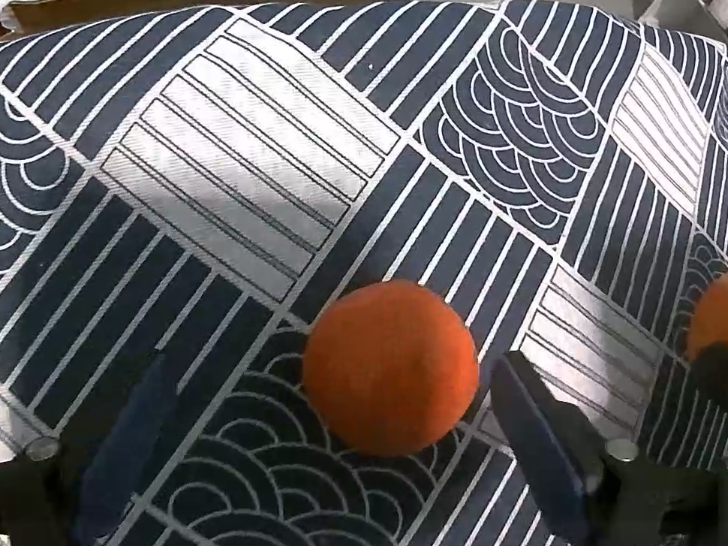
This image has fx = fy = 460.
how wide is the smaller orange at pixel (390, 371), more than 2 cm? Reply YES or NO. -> YES
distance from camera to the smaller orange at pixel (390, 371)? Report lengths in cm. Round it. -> 10
